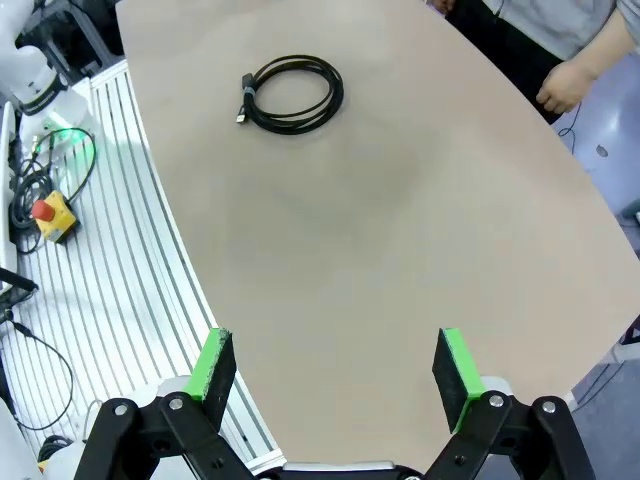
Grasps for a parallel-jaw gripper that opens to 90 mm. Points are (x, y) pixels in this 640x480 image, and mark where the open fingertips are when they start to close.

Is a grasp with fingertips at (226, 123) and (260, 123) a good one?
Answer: No

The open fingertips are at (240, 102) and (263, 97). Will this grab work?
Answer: Yes

